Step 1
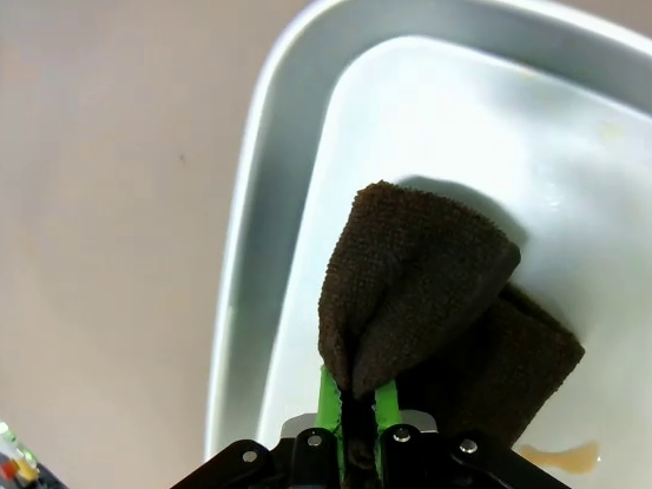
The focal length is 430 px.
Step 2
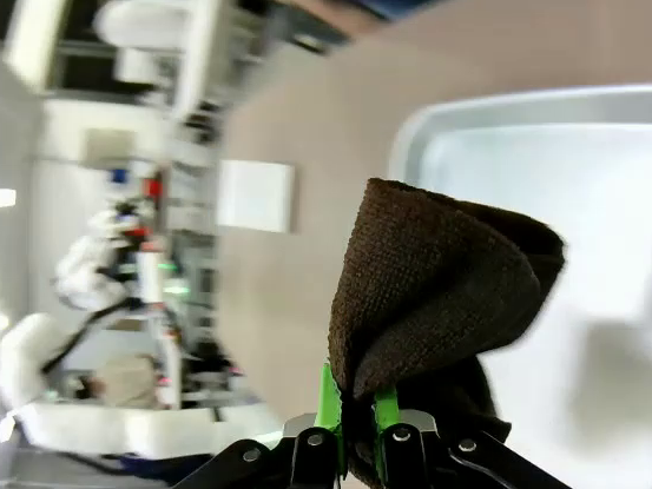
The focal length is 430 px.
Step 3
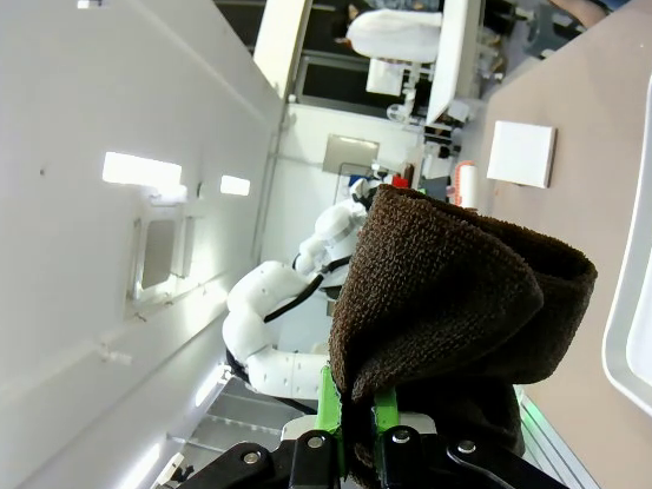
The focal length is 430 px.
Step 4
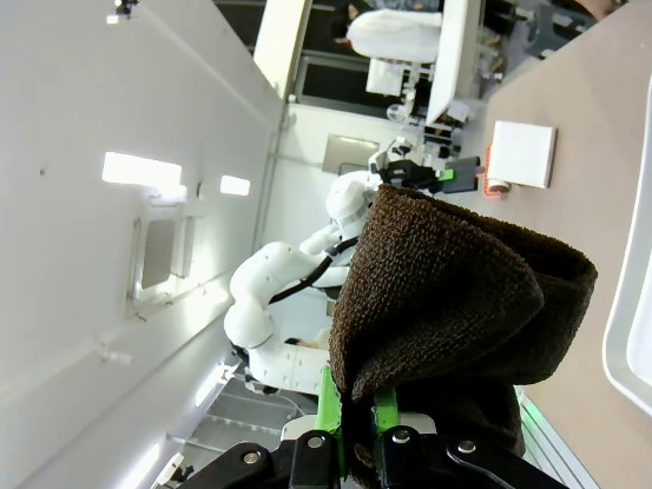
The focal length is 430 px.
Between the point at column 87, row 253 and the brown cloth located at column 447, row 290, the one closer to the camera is the brown cloth located at column 447, row 290.
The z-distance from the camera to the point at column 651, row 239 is 35.8 centimetres.
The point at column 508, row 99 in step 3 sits 92.6 centimetres from the camera.
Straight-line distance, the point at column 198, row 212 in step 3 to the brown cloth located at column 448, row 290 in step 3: 379.1 centimetres.
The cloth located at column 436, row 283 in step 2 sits 11.6 centimetres from the camera.
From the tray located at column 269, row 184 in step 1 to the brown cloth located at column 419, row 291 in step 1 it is 6.4 centimetres.
